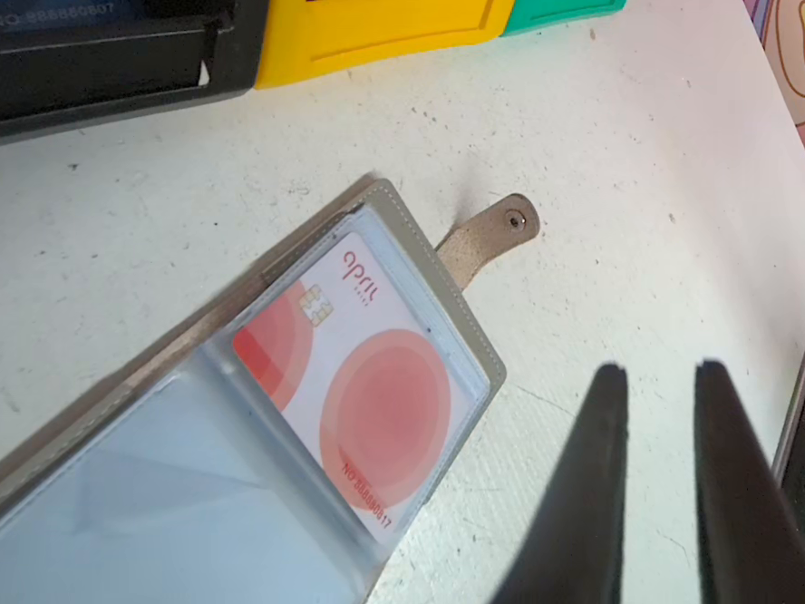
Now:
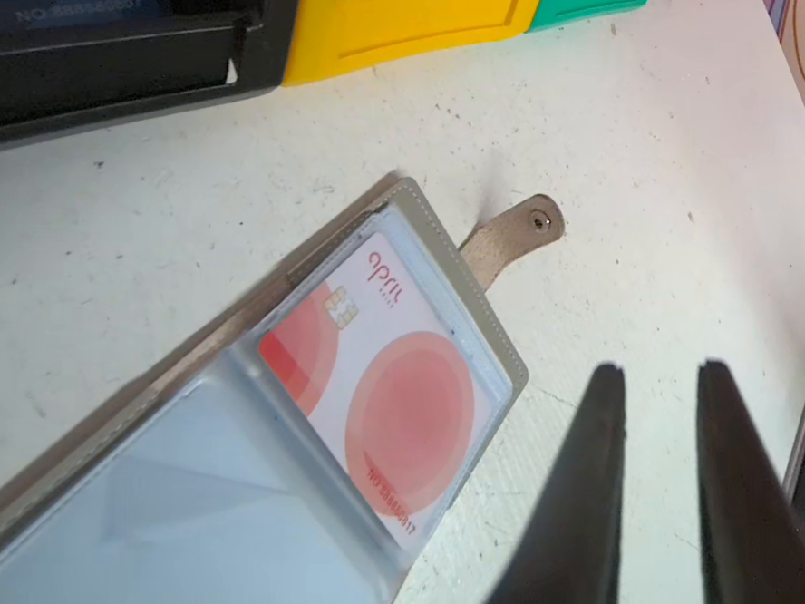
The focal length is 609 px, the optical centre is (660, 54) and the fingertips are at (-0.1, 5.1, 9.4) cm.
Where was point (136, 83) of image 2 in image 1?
[107, 85]
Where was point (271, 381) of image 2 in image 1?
[245, 377]
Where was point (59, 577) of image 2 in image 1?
[31, 567]
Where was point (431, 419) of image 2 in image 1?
[407, 415]
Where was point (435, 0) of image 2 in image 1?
[408, 4]
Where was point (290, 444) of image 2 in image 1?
[264, 439]
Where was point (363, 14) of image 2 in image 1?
[334, 18]
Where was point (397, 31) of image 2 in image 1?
[370, 34]
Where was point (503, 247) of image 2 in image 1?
[480, 246]
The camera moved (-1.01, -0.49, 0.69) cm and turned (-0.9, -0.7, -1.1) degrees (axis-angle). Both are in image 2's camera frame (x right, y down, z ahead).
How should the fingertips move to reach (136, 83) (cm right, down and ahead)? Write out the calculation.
In image 1: (107, 85)
Lens distortion: small
Corrected for the turn = (107, 85) rotated by (0.9, 0.7, 1.1) degrees = (120, 65)
Parallax in y = 65 - 83 = -18 px
Pixels from centre = 65 - 54 = 11 px
Depth = (focal length · move down - pixels from centre · move ahead) / parallax = (609 · (-0.49) - 11 · 0.69) / (-18) = (-298.41 - 7.59) / (-18) = -306 / (-18) = 17.0 cm
Right of the camera = (x - centre x) · depth / focal length = (136 - 660) · 17.0 / 609 = -14.6 cm
Down from the camera = (y - centre y) · depth / focal length = (83 - 54) · 17.0 / 609 = 0.8 cm
Offset = (right, down, depth) - fingertips = (-14.6, 0.8, 17.0) - (-0.1, 5.1, 9.4) = (-14.5, -4.3, 7.6) cm
Between the fingers? no
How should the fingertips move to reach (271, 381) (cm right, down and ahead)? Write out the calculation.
In image 1: (245, 377)
Lens distortion: small
Corrected for the turn = (245, 377) rotated by (0.9, 0.7, 1.1) degrees = (253, 354)
Parallax in y = 354 - 381 = -27 px
Pixels from centre = 354 - 54 = 300 px
Depth = (focal length · move down - pixels from centre · move ahead) / parallax = (609 · (-0.49) - 300 · 0.69) / (-27) = (-298.41 - 207) / (-27) = -505.41 / (-27) = 18.7 cm
Right of the camera ≈ -12.0 cm
Down from the camera ≈ 9.4 cm
Offset = (right, down, depth) - fingertips = (-12.0, 9.4, 18.7) - (-0.1, 5.1, 9.4) = (-11.9, 4.3, 9.3) cm
Between the fingers? no
